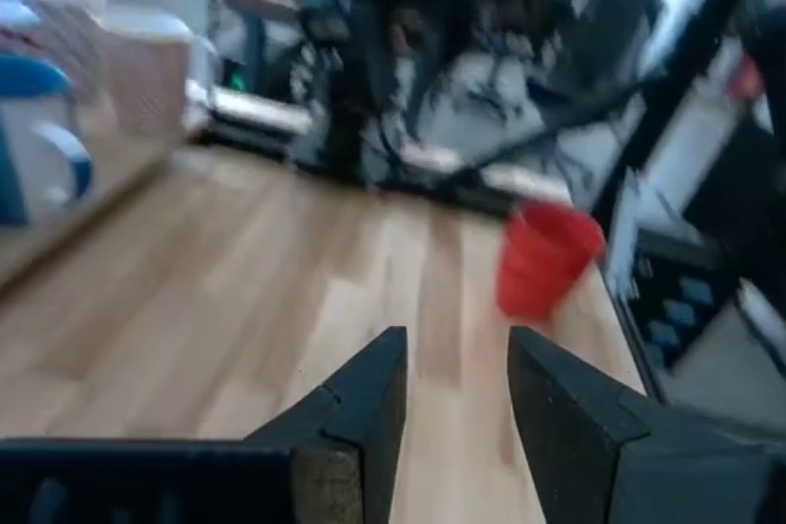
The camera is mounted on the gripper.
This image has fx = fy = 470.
the mug seen at (21,159) offset left or right of the fingertips ... 28.0cm left
Up/down (gripper camera) from the tool axis to the mug seen at (21,159) ... Up
the mug seen at (21,159) depth from viewpoint ... 31.3cm
